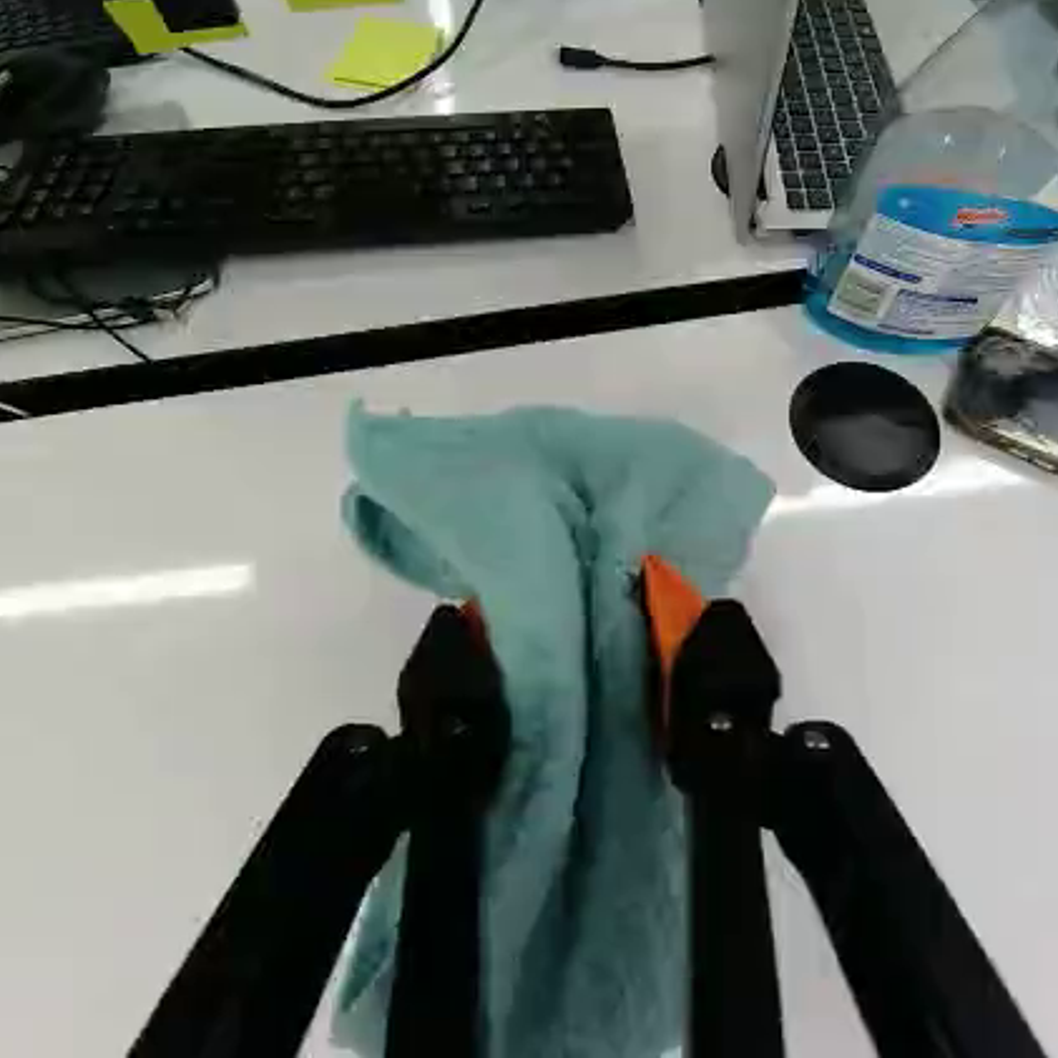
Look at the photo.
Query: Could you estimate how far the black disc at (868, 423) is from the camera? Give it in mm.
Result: 369 mm
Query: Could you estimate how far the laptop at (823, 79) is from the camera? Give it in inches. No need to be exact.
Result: 19 in
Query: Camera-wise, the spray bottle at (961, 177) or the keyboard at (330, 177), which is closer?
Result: The spray bottle
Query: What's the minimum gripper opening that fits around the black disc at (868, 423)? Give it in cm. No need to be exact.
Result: 9 cm
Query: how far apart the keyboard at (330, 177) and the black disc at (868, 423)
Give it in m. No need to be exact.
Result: 0.39 m
